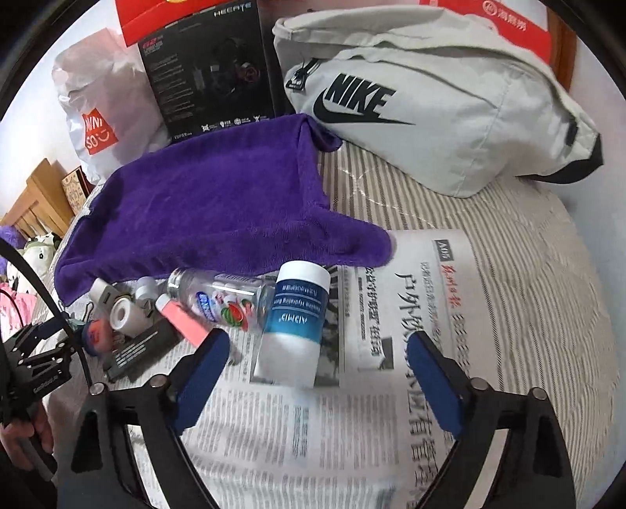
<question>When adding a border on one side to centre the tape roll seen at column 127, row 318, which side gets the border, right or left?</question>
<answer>left</answer>
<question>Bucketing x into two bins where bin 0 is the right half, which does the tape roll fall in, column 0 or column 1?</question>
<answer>column 1</answer>
